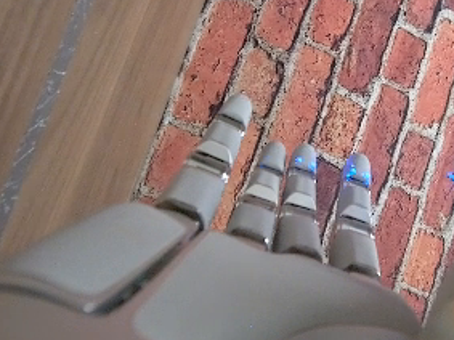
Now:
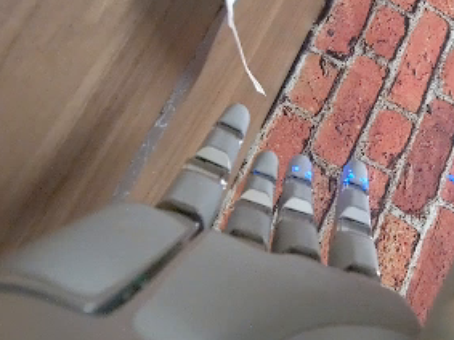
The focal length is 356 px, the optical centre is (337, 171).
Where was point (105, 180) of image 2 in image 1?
[48, 28]
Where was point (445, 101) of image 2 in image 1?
out of view
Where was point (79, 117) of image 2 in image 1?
out of view
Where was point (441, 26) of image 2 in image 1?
out of view
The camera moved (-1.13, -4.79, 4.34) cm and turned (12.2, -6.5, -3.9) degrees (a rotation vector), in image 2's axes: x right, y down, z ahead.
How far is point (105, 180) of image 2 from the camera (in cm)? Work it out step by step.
Match in image 1: (48, 28)
Lens distortion: small, but non-square pixels can throw off triangulation
Estimated depth ≈ 21.2 cm
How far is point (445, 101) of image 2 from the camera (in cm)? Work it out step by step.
Match in image 1: out of view, so can't triangulate
Estimated depth ≈ 57.4 cm
